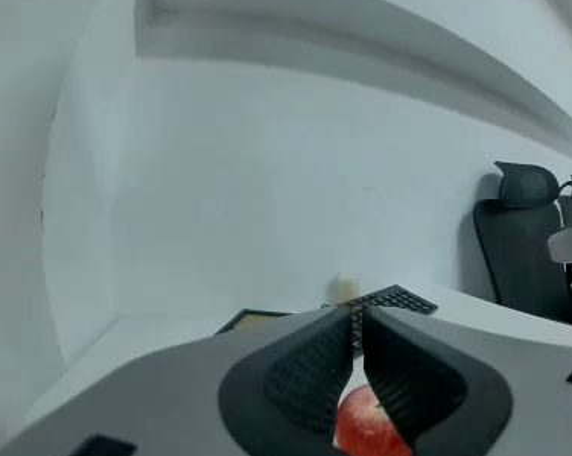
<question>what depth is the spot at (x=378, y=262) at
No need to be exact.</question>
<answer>Estimated at 577 mm.</answer>
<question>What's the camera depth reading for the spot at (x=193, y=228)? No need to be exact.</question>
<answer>Close to 515 mm.</answer>
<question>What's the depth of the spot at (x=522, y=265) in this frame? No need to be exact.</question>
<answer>The camera is 526 mm from the spot at (x=522, y=265).</answer>
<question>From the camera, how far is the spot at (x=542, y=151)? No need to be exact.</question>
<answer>About 689 mm.</answer>
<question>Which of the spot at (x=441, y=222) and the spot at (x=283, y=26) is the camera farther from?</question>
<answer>Probably the spot at (x=441, y=222).</answer>
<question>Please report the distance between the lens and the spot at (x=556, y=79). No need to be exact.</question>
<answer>488 mm, roughly.</answer>
